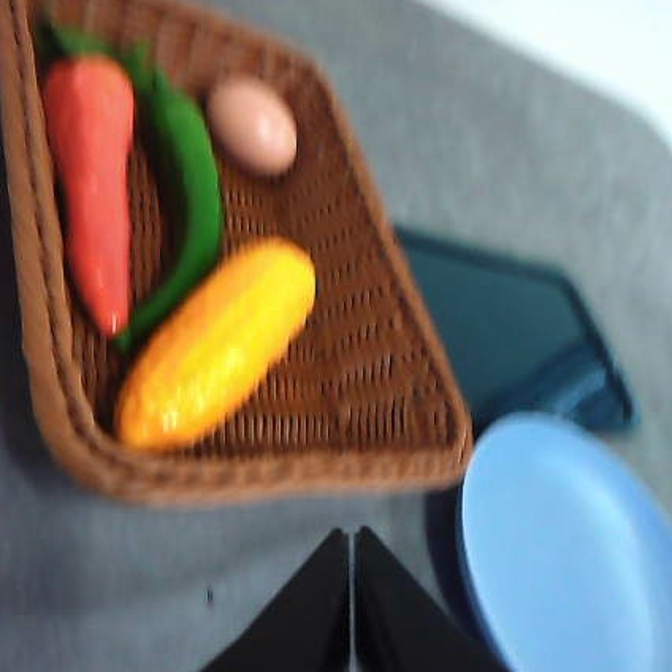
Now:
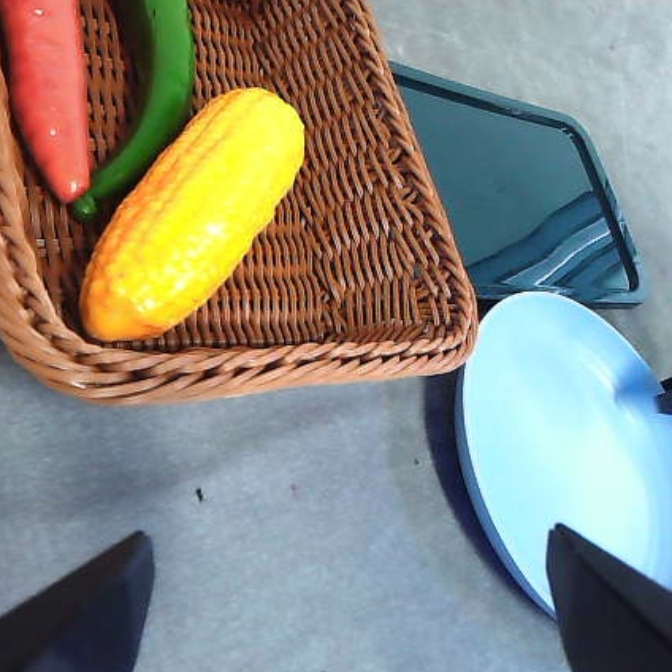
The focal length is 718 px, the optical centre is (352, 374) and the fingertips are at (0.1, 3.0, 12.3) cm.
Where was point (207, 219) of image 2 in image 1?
[228, 351]
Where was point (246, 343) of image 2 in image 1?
[258, 456]
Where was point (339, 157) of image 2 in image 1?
[347, 302]
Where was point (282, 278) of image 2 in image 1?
[293, 399]
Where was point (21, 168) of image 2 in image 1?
[70, 308]
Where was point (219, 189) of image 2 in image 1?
[239, 327]
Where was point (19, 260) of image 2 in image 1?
[67, 378]
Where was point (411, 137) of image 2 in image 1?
[409, 285]
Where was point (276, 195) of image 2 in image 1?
[288, 333]
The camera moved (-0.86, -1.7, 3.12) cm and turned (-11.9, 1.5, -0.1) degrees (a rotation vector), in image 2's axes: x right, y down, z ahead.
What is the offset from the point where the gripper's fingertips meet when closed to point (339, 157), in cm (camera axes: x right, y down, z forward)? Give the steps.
In image 1: (347, 302)
Lens distortion: small, but the shift is too small to rely on once the turn is undone
Depth: about 34.9 cm
Right of the camera = (x - centre x) * depth / focal length = (339 - 352) * 34.9 / 718 = -0.6 cm
Down from the camera = (y - centre y) * depth / focal length = (157 - 374) * 34.9 / 718 = -10.5 cm
From the fingertips = (right, down, depth) - fingertips = (-0.6, -10.5, 34.9) - (0.1, 3.0, 12.3) = (-0.7, -13.5, 22.6) cm
Is that point where the fingertips would close? no
